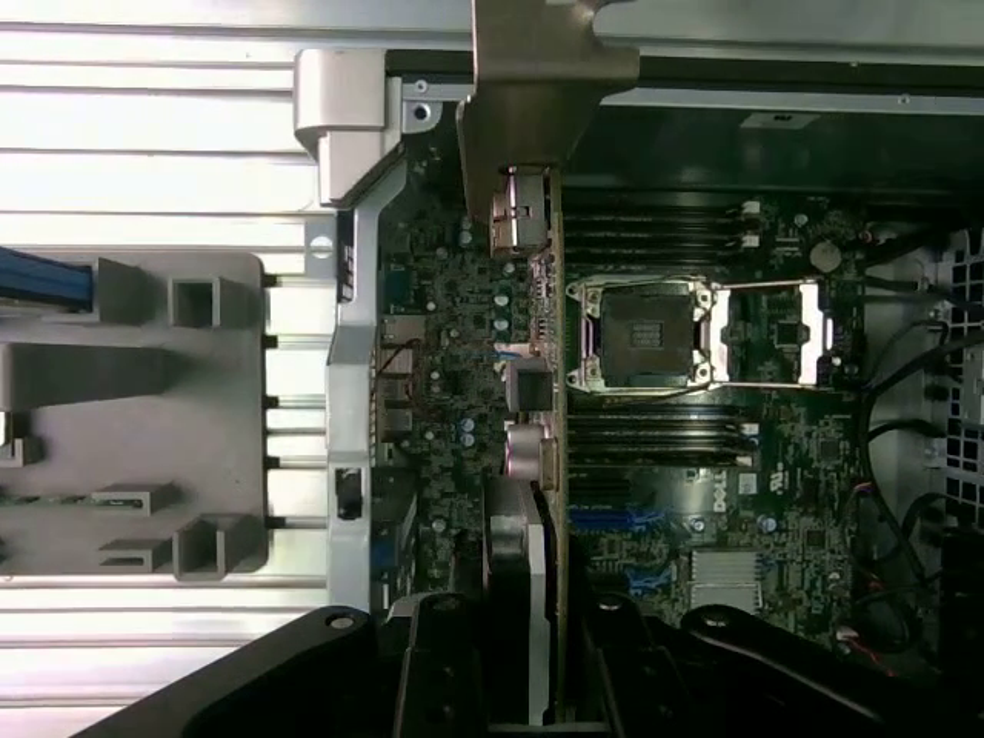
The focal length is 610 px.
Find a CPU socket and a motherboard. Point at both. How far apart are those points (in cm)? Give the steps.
CPU socket: at (654, 331), depth ~ 37.9 cm
Motherboard: at (709, 326), depth ~ 37.3 cm
Gap in the image plane ~ 3.3 cm
Depth gap = 37.9 - 37.3 = 0.6 cm
Distance = sqrt(gap in the image plane**2 + depth gap**2) = sqrt(3.3**2 + 0.6**2) = 3.4 cm
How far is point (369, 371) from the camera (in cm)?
22.9
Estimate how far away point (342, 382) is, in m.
0.23
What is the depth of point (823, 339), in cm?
33.2
